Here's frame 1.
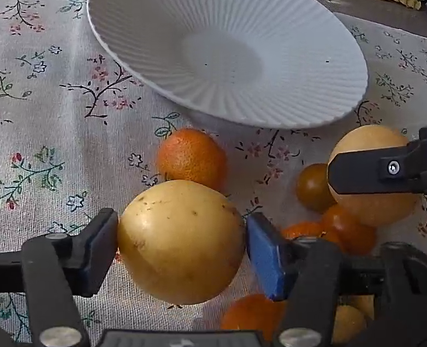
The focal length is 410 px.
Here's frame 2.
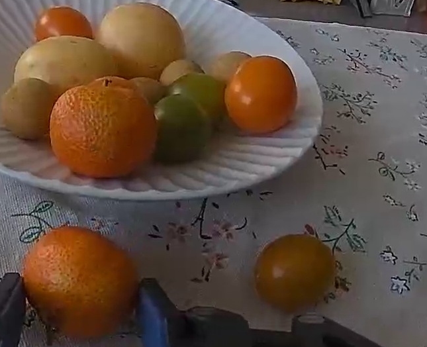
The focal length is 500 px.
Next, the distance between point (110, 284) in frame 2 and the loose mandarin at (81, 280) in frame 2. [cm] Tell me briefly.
Straight line: 0.9cm.
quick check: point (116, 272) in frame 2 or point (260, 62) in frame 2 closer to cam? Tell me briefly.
Point (116, 272) in frame 2 is closest.
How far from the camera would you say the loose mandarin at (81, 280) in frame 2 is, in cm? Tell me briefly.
Its depth is about 13.2cm.
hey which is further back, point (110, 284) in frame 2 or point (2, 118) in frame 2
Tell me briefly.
Point (2, 118) in frame 2 is deeper.
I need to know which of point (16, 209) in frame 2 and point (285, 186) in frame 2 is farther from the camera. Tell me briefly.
It's point (285, 186) in frame 2.
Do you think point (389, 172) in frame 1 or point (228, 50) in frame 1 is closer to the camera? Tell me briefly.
I'd say point (389, 172) in frame 1.
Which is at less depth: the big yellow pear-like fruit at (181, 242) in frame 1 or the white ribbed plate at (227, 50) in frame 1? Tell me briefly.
That's the big yellow pear-like fruit.
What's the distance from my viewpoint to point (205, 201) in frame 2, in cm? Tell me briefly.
I'd say 21.8cm.
